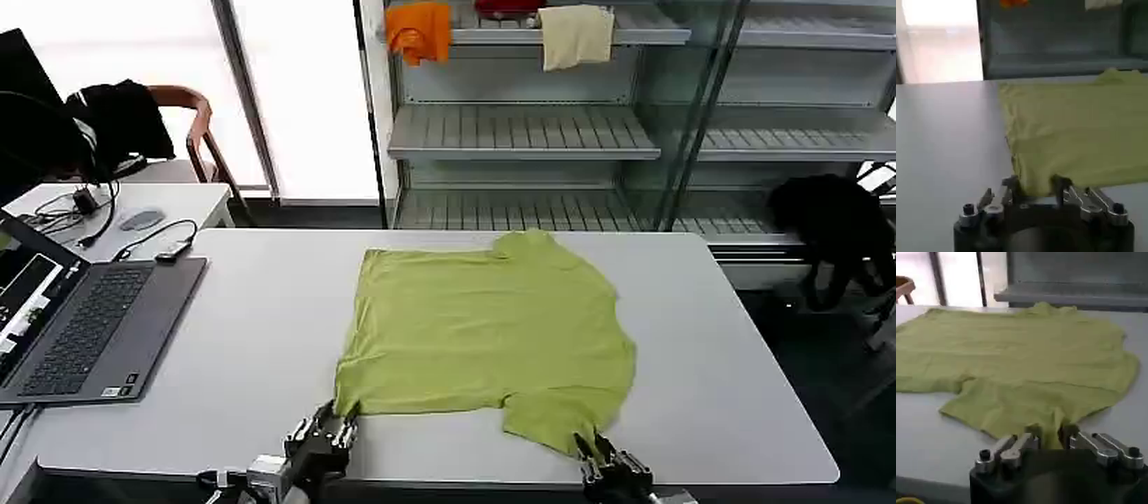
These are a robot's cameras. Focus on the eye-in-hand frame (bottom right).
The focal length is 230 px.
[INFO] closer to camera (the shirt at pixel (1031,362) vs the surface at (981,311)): the shirt at pixel (1031,362)
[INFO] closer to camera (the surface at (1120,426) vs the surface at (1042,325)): the surface at (1120,426)
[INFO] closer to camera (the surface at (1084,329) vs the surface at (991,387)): the surface at (991,387)
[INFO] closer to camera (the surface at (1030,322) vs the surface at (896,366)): the surface at (896,366)
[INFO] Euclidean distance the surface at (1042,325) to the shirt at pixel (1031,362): 20.2cm
